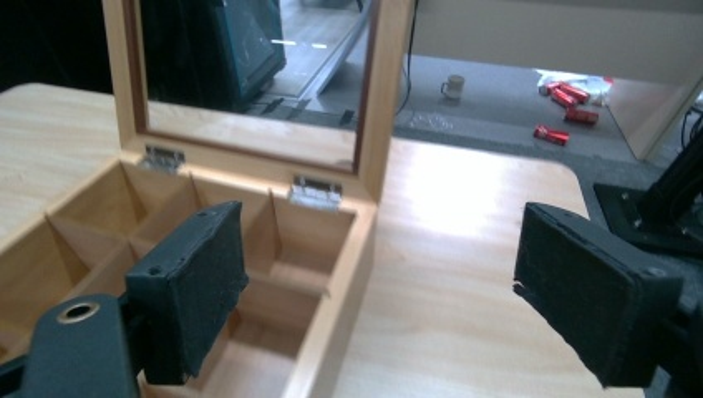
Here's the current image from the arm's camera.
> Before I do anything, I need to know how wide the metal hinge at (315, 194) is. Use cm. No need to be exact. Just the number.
2
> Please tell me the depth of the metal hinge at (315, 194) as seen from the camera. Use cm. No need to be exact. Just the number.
27
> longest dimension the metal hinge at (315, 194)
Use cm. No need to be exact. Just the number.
4
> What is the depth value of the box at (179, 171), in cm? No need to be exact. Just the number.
29
